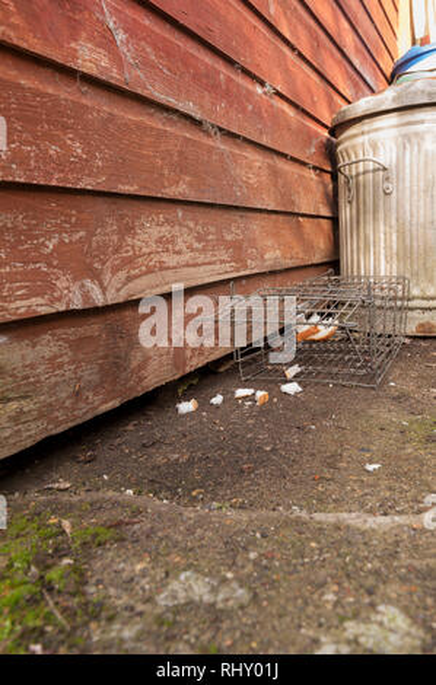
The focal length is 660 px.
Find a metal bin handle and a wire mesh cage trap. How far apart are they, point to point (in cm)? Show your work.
Metal bin handle: at (350, 178), depth ≈ 175.8 cm
Wire mesh cage trap: at (322, 330), depth ≈ 159.9 cm
Offset across the image ≈ 42.2 cm
Depth offset = 175.8 − 159.9 = 15.9 cm
Total distance = √(offset across the image² + depth offset²) = √(42.2² + 15.9²) = 45.1 cm
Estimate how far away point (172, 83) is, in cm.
119.9
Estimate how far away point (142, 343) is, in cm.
116.2
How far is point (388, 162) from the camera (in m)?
1.664
